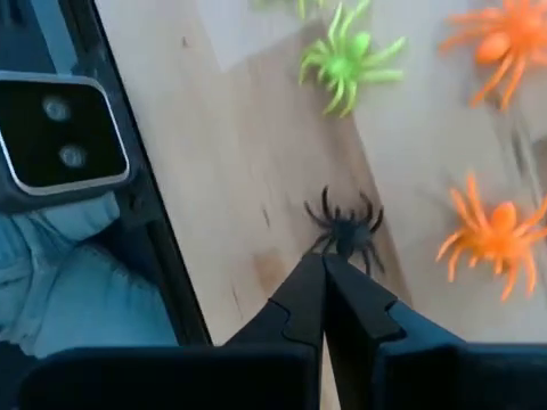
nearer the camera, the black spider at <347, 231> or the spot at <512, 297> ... The spot at <512, 297>.
